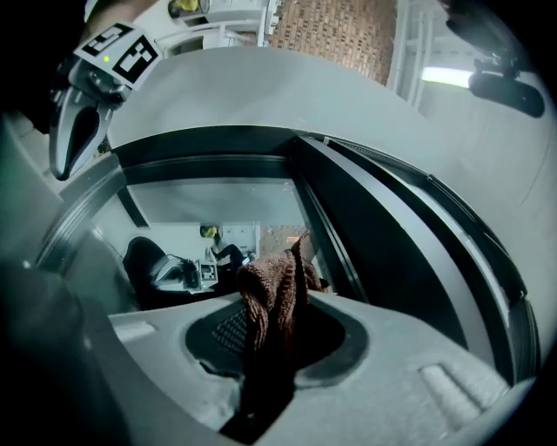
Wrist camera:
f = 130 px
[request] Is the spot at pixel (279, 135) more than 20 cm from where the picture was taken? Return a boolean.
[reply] true
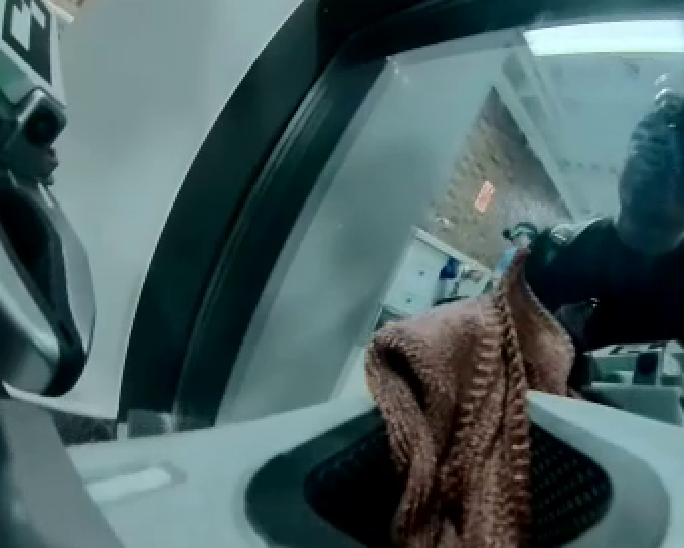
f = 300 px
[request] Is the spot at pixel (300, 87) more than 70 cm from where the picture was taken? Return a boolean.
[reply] false
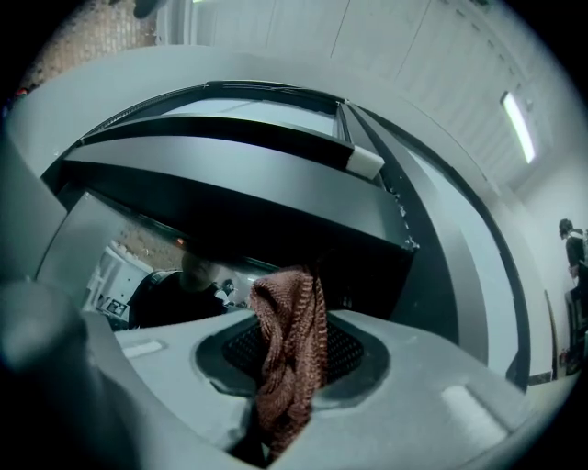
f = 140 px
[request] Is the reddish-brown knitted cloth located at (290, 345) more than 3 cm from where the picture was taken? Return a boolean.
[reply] true
